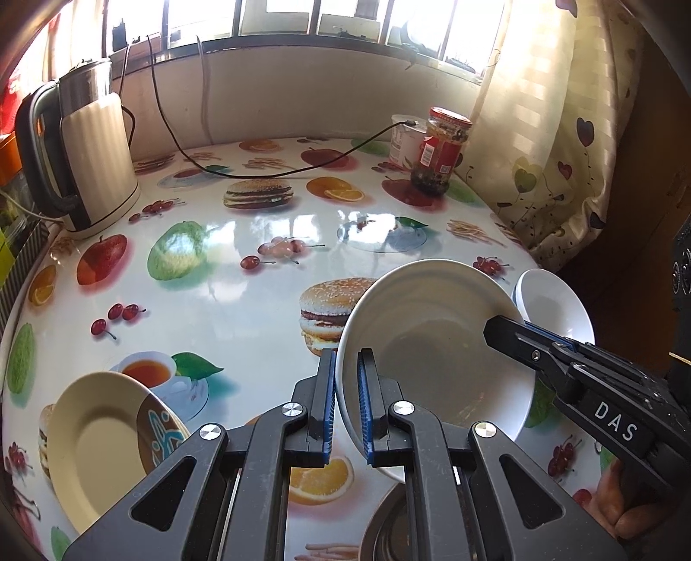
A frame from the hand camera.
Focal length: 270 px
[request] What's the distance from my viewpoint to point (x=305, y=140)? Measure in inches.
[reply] 18.1 inches
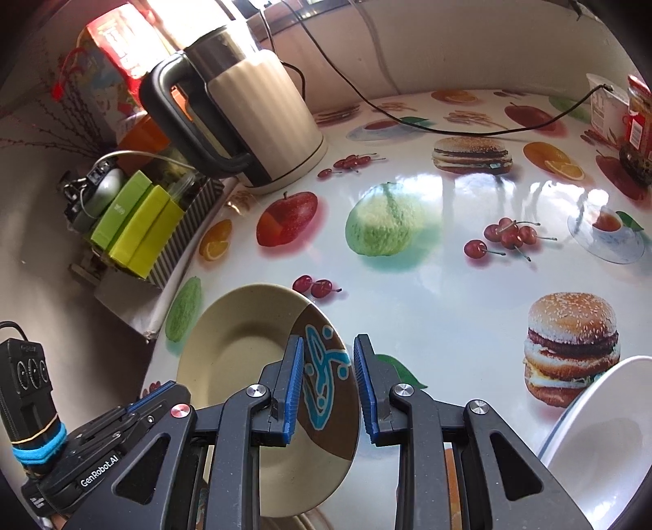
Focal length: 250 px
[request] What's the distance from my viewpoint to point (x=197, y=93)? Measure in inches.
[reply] 7.7 inches
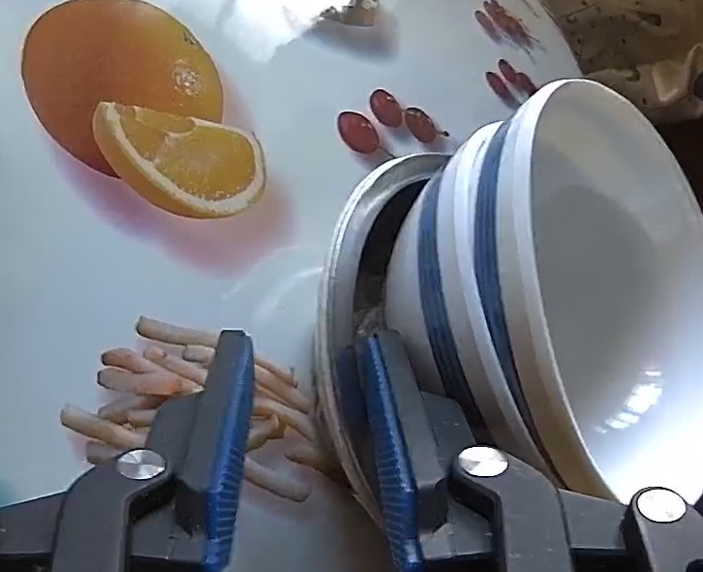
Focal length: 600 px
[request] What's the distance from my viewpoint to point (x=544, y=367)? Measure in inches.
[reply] 3.8 inches
